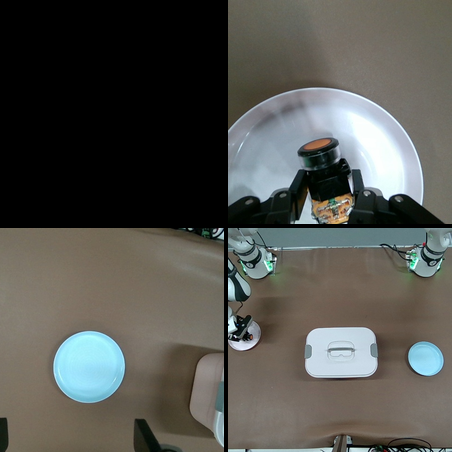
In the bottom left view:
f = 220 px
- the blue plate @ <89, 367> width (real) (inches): 7.3
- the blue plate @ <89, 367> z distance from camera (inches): 22.3
